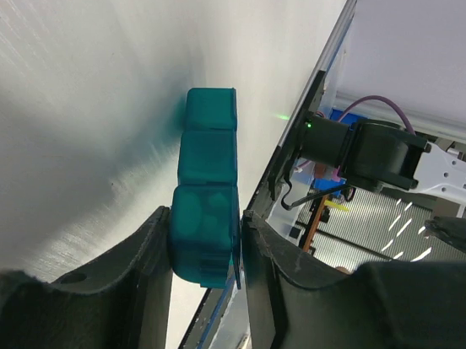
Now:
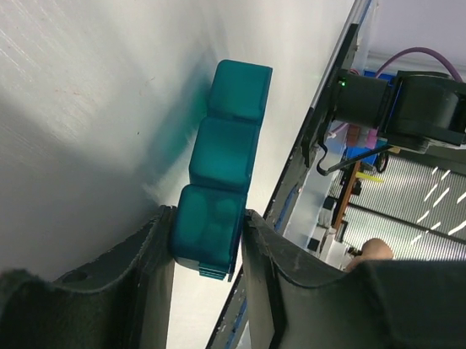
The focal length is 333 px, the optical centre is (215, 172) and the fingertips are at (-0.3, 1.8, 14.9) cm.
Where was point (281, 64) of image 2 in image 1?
[250, 106]
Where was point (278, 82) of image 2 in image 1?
[246, 118]
